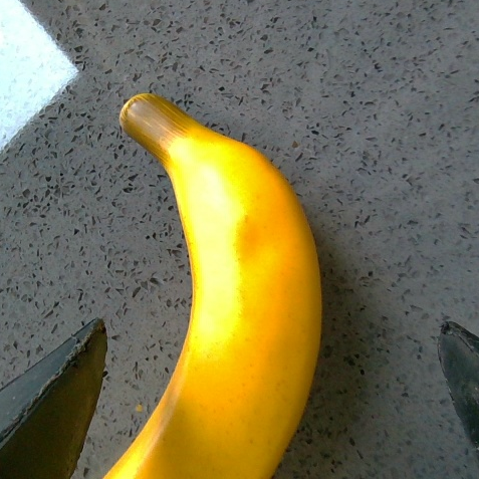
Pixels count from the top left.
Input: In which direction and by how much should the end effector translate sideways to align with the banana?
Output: The lateral move that lines the hand up with the banana is 1.2 cm to the left.
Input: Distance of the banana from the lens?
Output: The depth of the banana is 10.0 cm.
